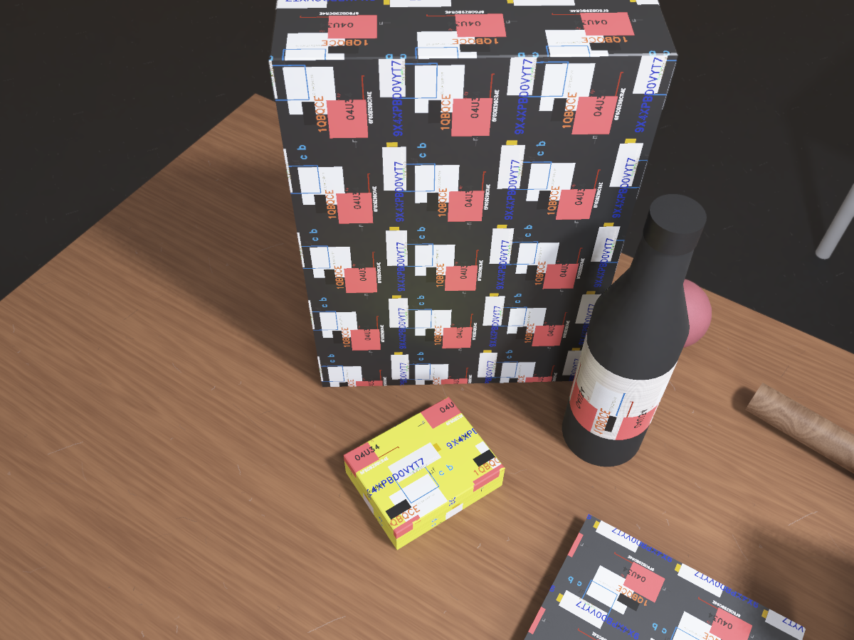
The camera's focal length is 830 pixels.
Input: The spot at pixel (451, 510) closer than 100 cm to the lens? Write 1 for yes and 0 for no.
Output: 1
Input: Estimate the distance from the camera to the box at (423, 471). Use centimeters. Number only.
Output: 57.2
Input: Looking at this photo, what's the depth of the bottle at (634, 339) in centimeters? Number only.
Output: 49.3
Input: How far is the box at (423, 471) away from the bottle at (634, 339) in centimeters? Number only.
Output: 17.6
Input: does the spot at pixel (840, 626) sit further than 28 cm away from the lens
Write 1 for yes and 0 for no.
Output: 1
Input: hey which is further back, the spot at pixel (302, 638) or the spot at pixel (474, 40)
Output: spot at pixel (302, 638)
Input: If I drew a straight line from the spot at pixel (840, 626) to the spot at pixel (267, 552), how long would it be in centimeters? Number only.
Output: 38.1
